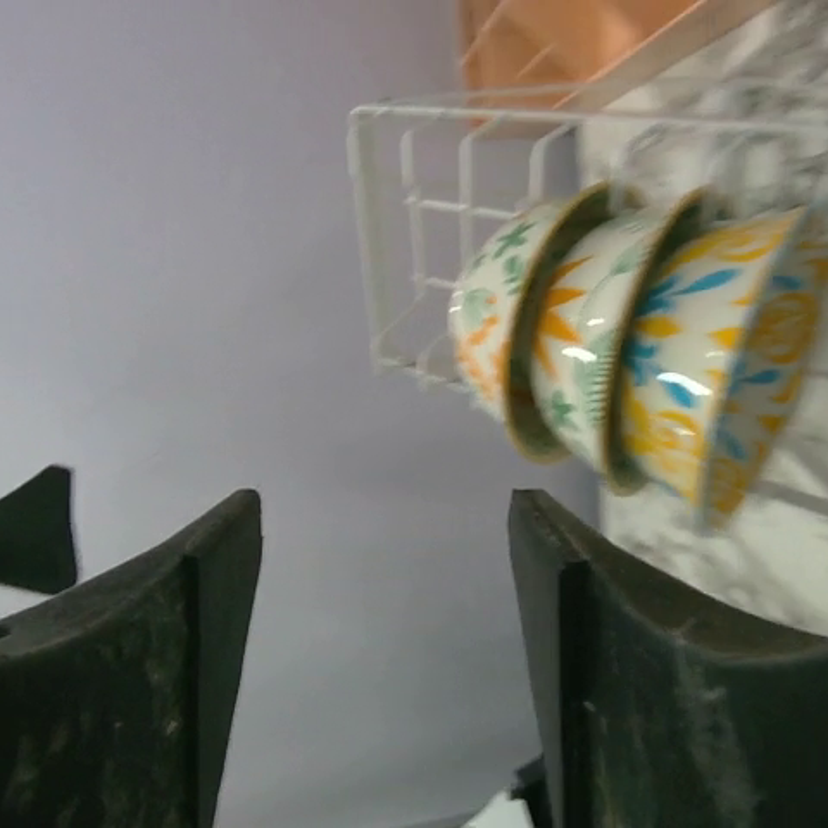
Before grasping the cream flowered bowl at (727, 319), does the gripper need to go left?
no

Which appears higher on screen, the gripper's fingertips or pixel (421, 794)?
the gripper's fingertips

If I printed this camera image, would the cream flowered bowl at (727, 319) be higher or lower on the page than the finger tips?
higher

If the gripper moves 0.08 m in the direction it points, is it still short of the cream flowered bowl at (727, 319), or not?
no

